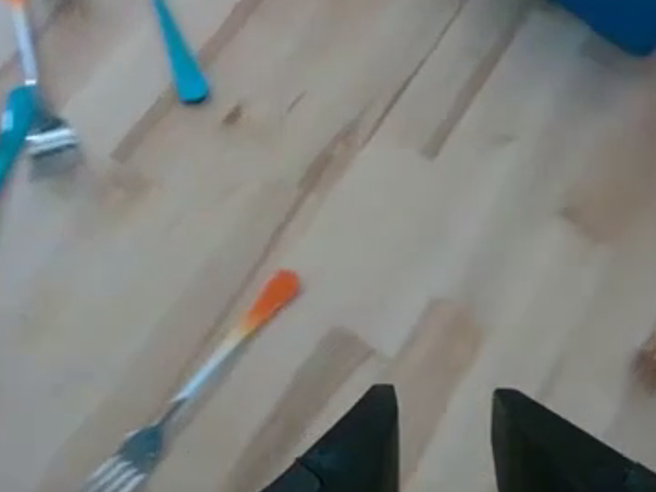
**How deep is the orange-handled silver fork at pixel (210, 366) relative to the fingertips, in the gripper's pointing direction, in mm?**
217 mm

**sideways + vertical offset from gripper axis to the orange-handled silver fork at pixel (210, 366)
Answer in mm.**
left 117 mm / down 94 mm

